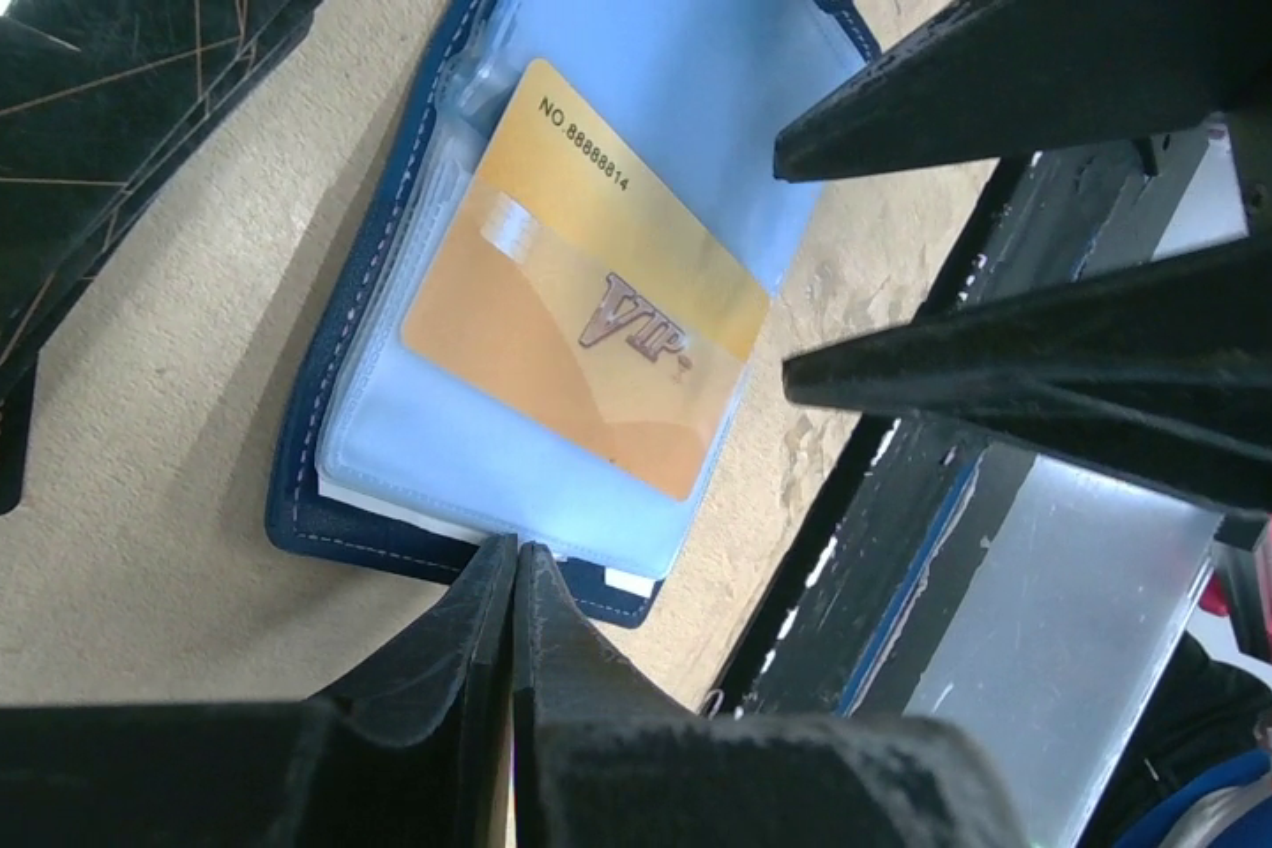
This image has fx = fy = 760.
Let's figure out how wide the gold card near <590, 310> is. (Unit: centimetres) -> 5.4 centimetres, roughly.
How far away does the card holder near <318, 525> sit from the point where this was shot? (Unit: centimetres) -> About 13.4 centimetres.
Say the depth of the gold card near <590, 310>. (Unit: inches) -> Its depth is about 5.7 inches.
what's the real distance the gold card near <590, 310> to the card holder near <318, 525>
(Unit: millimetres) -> 64 millimetres
